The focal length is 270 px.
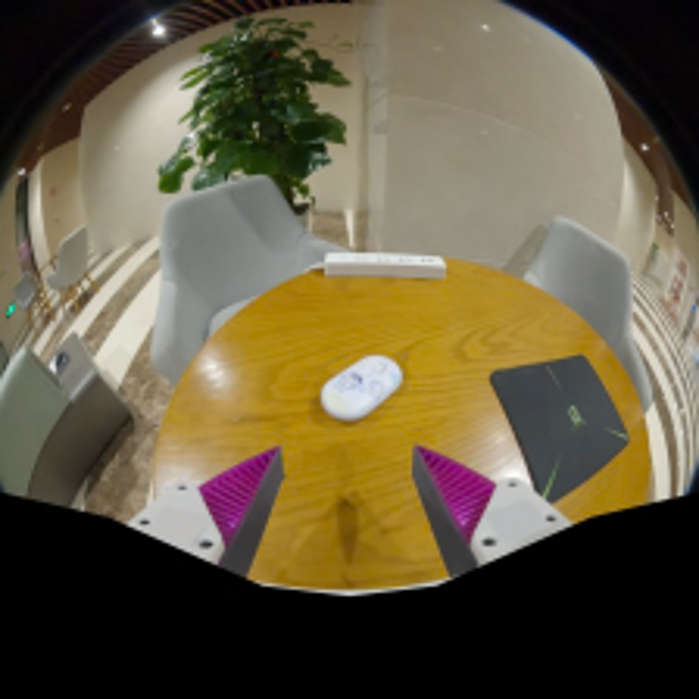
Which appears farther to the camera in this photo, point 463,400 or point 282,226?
point 282,226

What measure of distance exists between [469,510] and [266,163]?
1.432m

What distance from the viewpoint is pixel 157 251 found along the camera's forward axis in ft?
8.612

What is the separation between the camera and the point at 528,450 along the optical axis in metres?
0.254

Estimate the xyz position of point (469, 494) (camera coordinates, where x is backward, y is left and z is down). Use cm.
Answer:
(-9.6, -5.1, 6.2)

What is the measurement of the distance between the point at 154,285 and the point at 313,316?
2451 mm

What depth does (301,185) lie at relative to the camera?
1472 millimetres

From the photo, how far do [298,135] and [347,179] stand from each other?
2.208 metres

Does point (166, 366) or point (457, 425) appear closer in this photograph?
point (457, 425)

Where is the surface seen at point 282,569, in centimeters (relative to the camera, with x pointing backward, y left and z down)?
(-17.7, 6.1, 19.8)

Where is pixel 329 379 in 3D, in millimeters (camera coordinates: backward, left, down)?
(-336, 26, 38)

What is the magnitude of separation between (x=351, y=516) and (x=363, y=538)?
0.083 feet

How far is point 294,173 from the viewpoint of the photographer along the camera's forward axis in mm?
1052

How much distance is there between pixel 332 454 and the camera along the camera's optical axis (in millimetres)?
266

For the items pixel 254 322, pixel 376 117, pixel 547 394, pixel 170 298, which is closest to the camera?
pixel 547 394

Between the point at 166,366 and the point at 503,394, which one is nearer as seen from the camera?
the point at 503,394

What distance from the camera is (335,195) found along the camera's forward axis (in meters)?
3.036

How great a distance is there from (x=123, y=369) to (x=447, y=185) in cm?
204.8

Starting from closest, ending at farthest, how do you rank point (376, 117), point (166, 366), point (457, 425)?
point (457, 425) → point (166, 366) → point (376, 117)

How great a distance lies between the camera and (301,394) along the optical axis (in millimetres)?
319

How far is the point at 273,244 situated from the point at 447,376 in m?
0.894

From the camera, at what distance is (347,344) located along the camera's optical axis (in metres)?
0.380

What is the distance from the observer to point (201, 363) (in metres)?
0.350
